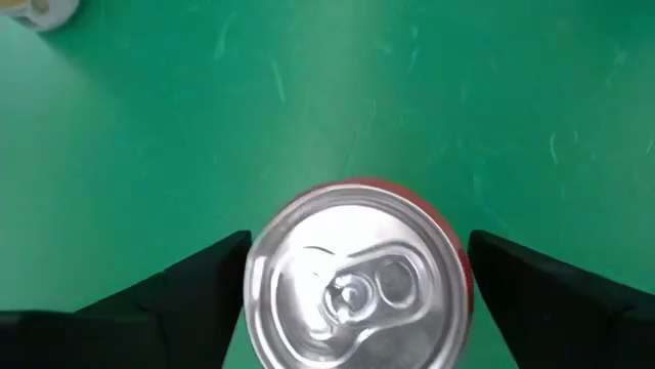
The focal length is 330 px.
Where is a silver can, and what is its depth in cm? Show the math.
Pixel: (358, 287)
Edges: (246, 274), (470, 274)
Span in pixels = 470 - 246 = 224 px
Real span ~ 5.9 cm
Depth = focal length * real span / span in pixels = 330 * 5.9 / 224 = 8.7 cm
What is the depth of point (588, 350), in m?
0.063
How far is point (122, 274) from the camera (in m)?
0.212
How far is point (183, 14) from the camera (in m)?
0.249
